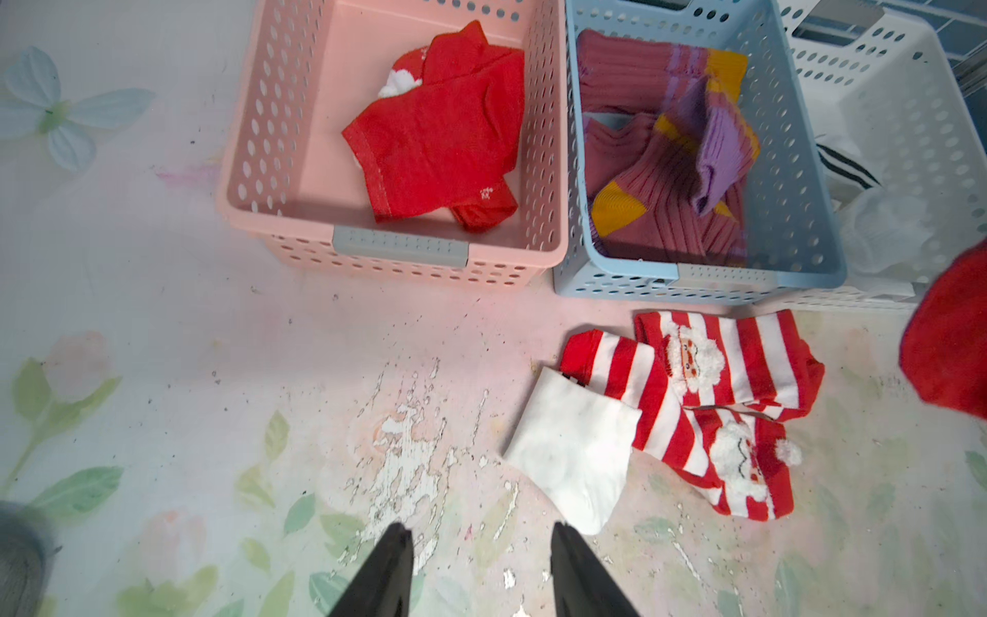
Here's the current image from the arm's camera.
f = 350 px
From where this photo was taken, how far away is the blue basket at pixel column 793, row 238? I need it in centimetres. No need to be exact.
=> 29
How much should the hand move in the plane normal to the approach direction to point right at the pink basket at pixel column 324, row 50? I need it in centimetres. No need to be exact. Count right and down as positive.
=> -15, -16
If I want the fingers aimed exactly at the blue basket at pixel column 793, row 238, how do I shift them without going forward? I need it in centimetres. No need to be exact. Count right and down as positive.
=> 26, -2
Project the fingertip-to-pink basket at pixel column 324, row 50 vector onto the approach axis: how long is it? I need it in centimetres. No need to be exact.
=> 34
